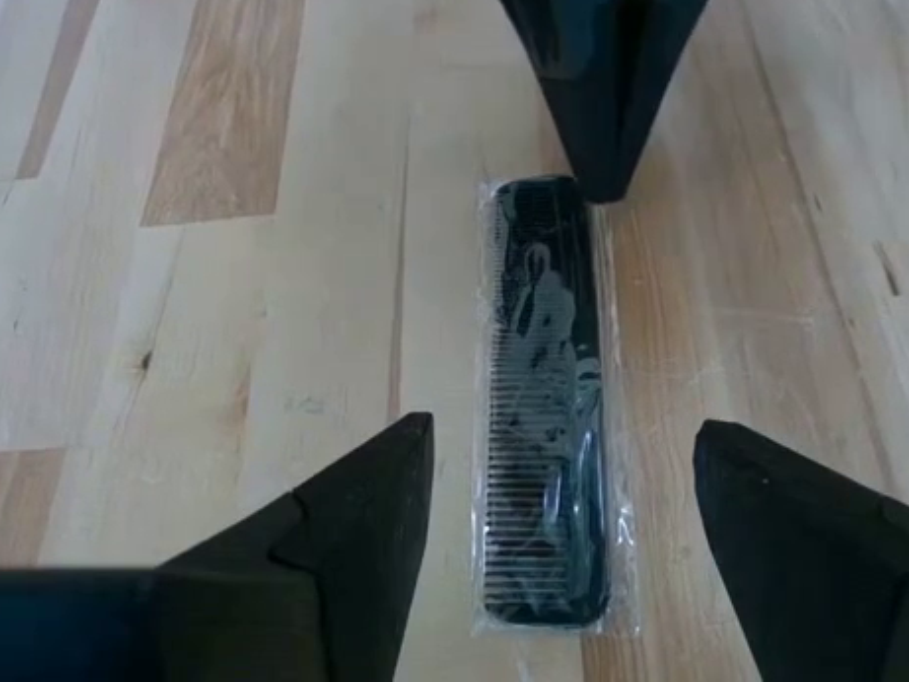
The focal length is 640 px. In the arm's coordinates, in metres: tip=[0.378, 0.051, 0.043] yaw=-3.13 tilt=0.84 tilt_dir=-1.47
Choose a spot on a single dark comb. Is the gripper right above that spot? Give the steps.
Single dark comb: at (545, 399)
Where the gripper would land: (570, 506)
Gap right in the image ~ -0.006 m
Gap up in the image ~ 0.027 m
Image right, in the arm's axes = (cos(yaw), sin(yaw)) = (cos(-3.13), sin(-3.13)) = (-1.000, -0.012)
Image up, in the arm's axes = (-sin(yaw), cos(yaw)) = (0.012, -1.000)
Move = gap right * image right + gap up * image up = -0.006 * (-1.000, -0.012) + 0.027 * (0.012, -1.000) = (0.006, -0.027) m
Target = tip + move = (0.378, 0.051) + (0.006, -0.027) = (0.384, 0.024) m
Length of the move = sqrt(0.006**2 + (-0.027)**2) = 0.028 m
Lined up (within 0.02 m)? 0.028 >= 0.02, so no
